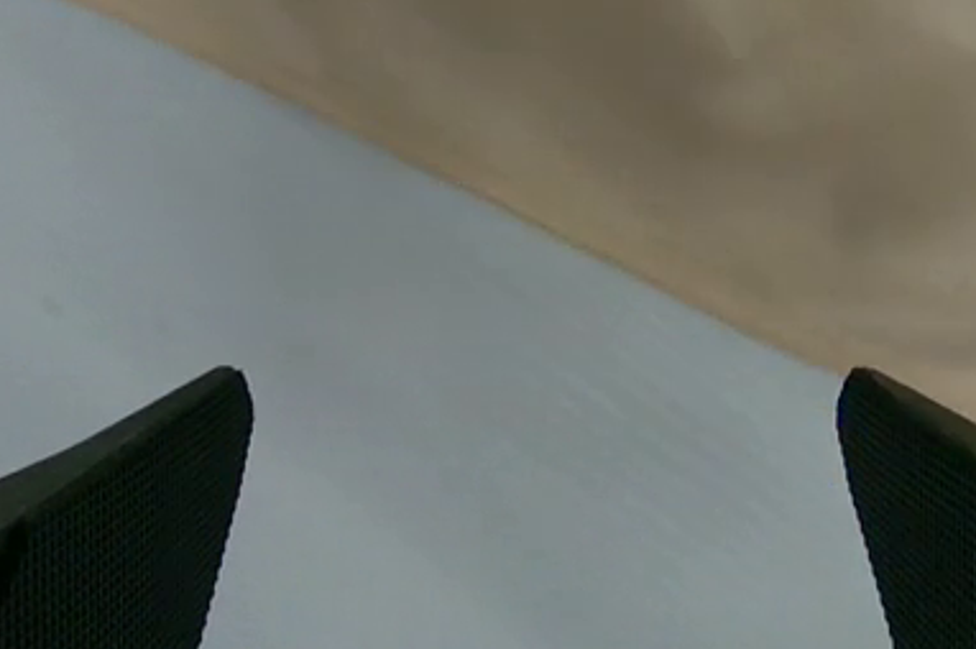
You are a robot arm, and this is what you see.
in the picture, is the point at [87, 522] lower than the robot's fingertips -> yes
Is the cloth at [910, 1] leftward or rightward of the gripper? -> right
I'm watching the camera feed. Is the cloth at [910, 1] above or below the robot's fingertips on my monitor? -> above
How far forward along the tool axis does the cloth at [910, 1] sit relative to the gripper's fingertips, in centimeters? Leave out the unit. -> 4.3
